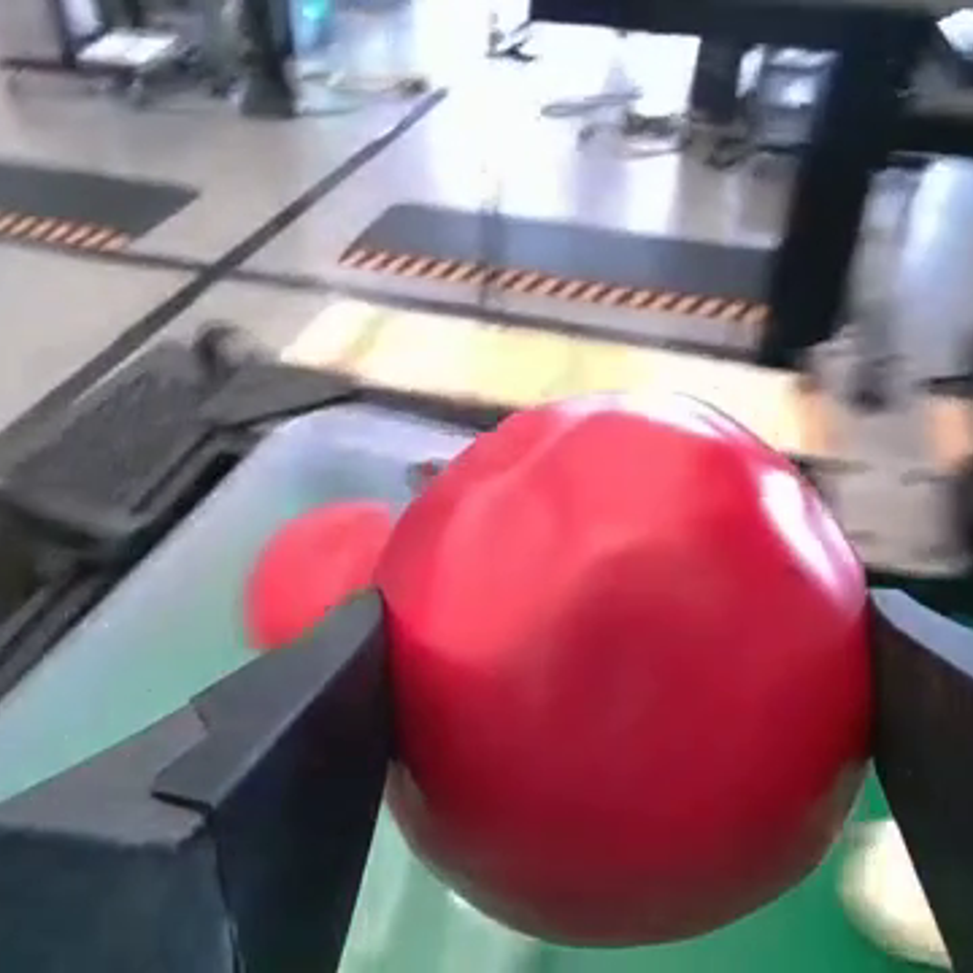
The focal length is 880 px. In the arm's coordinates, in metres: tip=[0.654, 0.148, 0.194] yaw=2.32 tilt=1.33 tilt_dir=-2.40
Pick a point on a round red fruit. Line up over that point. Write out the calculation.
Round red fruit: at (620, 663)
Going straight down, the gripper lands at: (628, 649)
Offset right in the image ≈ -0.004 m
Offset up in the image ≈ -0.019 m
Image right, in the arm's axes = (cos(yaw), sin(yaw)) = (cos(2.32), sin(2.32)) = (-0.681, 0.732)
Image up, in the arm's axes = (-sin(yaw), cos(yaw)) = (-0.732, -0.681)
Move = offset right × image right + offset up × image up = -0.004 × (-0.681, 0.732) + (-0.019) × (-0.732, -0.681) = (0.017, 0.010) m
Goal = tip + move = (0.654, 0.148) + (0.017, 0.010) = (0.671, 0.158) m
Length of the move = √(0.017² + 0.010²) = 0.01972 m
Lined up before moving (within 0.02 m)? 0.01972 < 0.02, so yes
